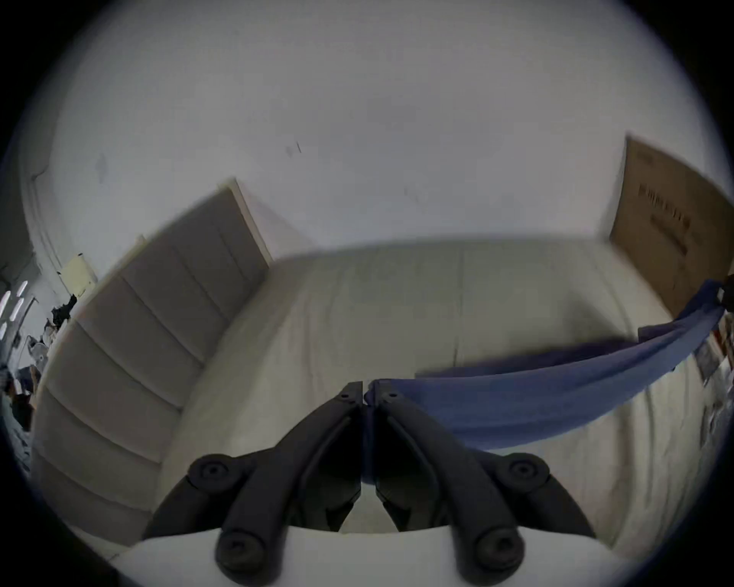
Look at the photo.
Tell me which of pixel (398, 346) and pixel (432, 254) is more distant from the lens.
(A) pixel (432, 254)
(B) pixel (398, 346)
A
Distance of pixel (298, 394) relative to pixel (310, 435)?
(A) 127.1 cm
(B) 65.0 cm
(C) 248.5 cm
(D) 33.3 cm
D
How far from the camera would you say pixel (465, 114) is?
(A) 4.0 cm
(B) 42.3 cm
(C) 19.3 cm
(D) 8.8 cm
B
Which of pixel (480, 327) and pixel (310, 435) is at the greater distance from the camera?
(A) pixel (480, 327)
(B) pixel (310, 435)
A
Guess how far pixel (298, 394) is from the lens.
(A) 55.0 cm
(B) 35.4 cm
B
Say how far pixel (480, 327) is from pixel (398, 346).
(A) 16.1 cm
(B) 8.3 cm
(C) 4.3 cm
A
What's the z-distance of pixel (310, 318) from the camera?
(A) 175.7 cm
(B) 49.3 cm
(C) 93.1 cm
B
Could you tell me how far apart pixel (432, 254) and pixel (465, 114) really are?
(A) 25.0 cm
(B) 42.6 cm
B
